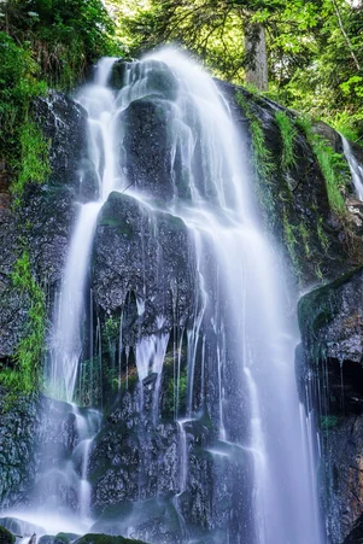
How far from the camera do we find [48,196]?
7157 mm

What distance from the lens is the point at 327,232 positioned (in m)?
8.91

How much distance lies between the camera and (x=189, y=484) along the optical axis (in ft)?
17.7

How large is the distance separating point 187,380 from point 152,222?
6.58 feet

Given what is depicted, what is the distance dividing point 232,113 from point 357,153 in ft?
9.18

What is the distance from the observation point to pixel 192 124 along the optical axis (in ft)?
29.6

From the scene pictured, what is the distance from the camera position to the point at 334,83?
1276 centimetres

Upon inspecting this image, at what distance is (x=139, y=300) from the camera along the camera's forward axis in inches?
247

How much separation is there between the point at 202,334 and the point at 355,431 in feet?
6.43

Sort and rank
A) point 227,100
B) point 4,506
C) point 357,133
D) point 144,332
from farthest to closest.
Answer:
point 357,133
point 227,100
point 144,332
point 4,506

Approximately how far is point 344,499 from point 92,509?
8.45 ft

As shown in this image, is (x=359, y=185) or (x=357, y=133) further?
(x=357, y=133)

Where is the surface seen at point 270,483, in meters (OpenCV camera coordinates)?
(0.94, 2.23, 5.77)

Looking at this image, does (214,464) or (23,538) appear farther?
(214,464)

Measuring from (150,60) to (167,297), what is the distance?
19.0 ft

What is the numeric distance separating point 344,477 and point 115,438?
243 cm

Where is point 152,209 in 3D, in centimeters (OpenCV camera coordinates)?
(-38, -81, 716)

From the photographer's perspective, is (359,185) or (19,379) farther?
(359,185)

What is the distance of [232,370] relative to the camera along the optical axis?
6.42m

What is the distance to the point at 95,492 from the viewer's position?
5.28m

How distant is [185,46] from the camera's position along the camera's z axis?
44.8ft

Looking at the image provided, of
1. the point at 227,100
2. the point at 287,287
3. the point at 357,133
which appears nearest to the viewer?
the point at 287,287

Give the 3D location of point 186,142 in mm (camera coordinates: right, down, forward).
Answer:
(75, -2043, 8778)
